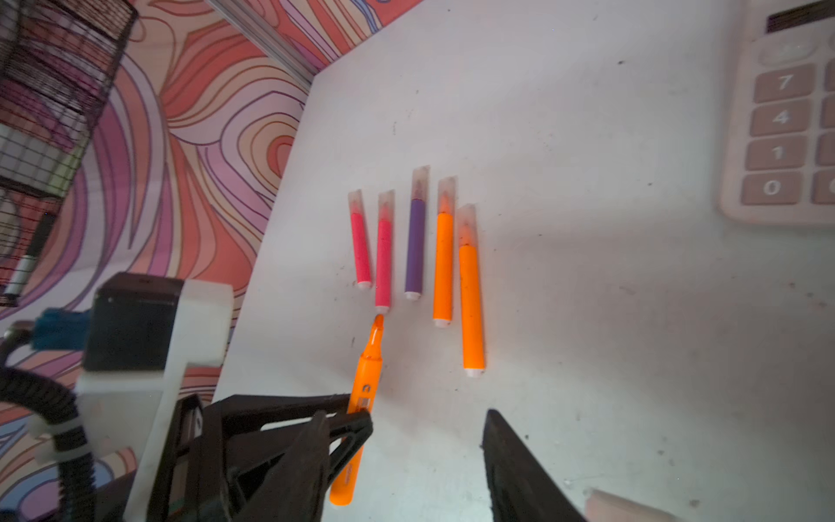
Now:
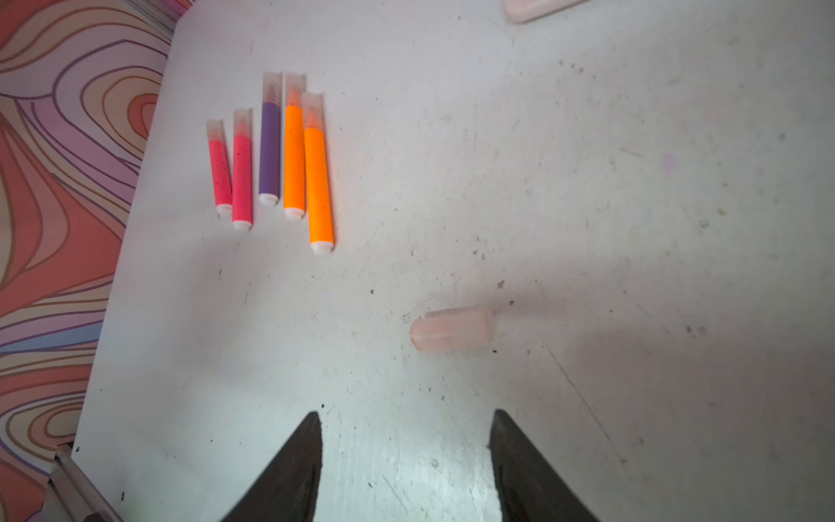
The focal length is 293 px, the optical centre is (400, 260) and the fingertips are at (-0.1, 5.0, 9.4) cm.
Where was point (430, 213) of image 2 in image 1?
[603, 384]
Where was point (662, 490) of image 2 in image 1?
out of view
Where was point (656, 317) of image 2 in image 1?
out of view
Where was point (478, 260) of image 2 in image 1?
[665, 463]
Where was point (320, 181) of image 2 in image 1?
[474, 304]
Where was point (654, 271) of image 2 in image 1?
out of view
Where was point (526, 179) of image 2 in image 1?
[734, 399]
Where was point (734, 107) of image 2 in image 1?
out of view
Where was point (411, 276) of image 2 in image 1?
[576, 441]
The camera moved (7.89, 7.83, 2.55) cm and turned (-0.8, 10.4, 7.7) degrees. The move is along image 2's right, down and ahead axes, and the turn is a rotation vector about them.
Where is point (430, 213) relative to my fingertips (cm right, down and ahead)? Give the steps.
Match in image 1: (603, 384)
Lens distortion: small, but non-square pixels can throw off triangulation
Estimated depth: about 17.1 cm
Right of the camera: about 1.7 cm
Down from the camera: about -2.6 cm
Offset = (right, down, depth) - fingertips = (1.7, -2.6, 17.1) - (-0.1, 5.0, 9.4) = (1.8, -7.6, 7.7) cm
If I closed now, would that point be between the fingertips? no
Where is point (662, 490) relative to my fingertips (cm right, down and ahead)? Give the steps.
Match in image 1: out of view, so can't triangulate
Estimated depth: about 10.0 cm
Right of the camera: about 9.0 cm
Down from the camera: about 7.4 cm
Offset = (right, down, depth) - fingertips = (9.0, 7.4, 10.0) - (-0.1, 5.0, 9.4) = (9.1, 2.4, 0.6) cm
If I closed now, would that point be between the fingertips? no
